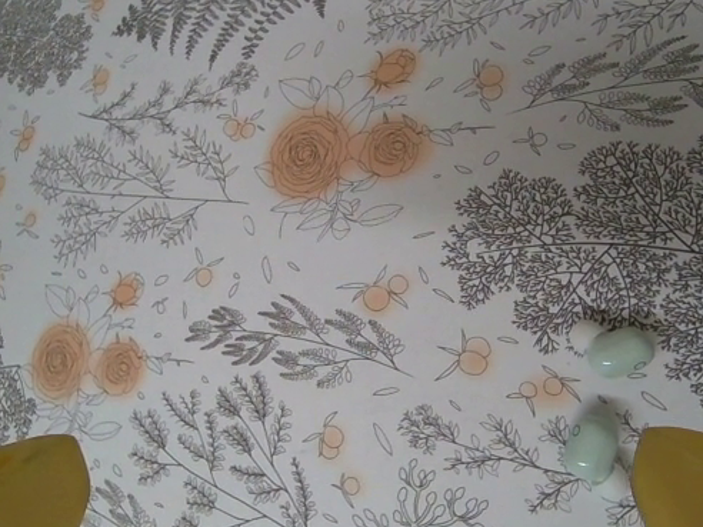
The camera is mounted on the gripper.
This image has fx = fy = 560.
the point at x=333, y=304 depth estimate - 245 mm
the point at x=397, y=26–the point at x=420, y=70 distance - 27 mm
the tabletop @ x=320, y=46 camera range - 272 mm
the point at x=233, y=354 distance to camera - 258 mm
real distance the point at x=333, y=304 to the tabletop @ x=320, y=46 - 129 mm
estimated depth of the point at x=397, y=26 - 258 mm
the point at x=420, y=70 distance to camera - 250 mm
